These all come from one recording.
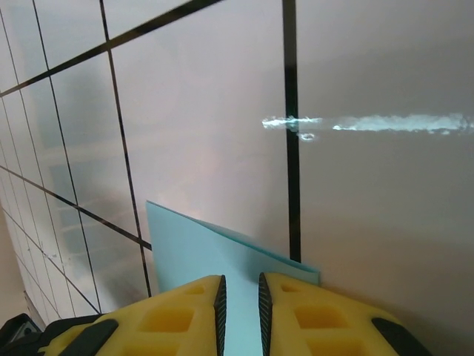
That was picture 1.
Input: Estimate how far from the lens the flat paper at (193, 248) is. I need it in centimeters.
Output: 12.4 cm
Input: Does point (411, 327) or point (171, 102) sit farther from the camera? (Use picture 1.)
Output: point (171, 102)
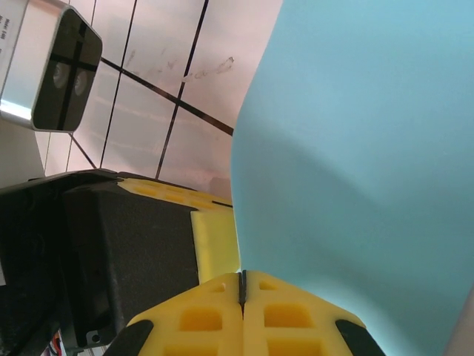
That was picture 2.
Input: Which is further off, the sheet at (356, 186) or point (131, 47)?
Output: point (131, 47)
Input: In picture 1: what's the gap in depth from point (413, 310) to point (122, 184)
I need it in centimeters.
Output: 9.3 cm
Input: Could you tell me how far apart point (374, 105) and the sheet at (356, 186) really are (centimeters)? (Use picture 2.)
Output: 3.1 cm
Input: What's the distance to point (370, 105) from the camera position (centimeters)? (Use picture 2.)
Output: 11.0 cm
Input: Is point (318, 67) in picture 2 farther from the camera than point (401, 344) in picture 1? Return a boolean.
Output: true
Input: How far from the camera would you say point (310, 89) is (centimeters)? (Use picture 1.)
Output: 7.1 cm
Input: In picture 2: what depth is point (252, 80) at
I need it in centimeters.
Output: 14.4 cm
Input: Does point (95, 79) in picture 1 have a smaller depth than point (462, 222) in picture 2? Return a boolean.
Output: false
